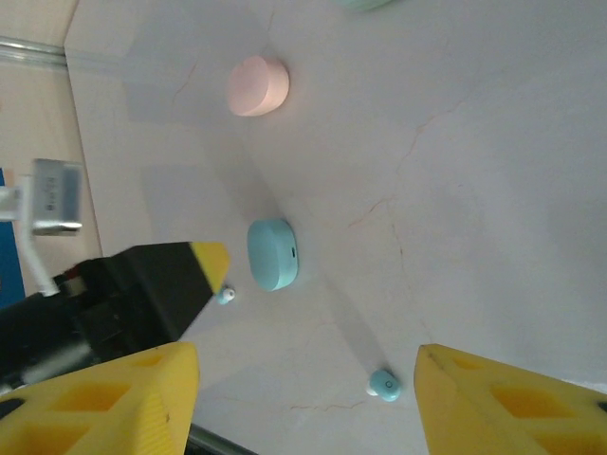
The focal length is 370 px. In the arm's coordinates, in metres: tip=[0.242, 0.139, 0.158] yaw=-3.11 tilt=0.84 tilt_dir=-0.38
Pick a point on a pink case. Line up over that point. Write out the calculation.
Pink case: at (258, 85)
Where the gripper would land: (503, 262)
Gap right in the picture ≈ -0.172 m
Gap up in the picture ≈ 0.109 m
Picture right, in the arm's axes = (cos(yaw), sin(yaw)) = (cos(-3.11), sin(-3.11)) = (-1.000, -0.032)
Picture up, in the arm's axes = (-sin(yaw), cos(yaw)) = (0.032, -1.000)
Move = gap right · picture right + gap up · picture up = -0.172 · (-1.000, -0.032) + 0.109 · (0.032, -1.000) = (0.175, -0.103) m
Goal = tip + move = (0.242, 0.139) + (0.175, -0.103) = (0.417, 0.036) m
Length of the move = √(0.175² + (-0.103)²) = 0.203 m
Lined up already (within 0.02 m)? 0.203 ≥ 0.02, so no
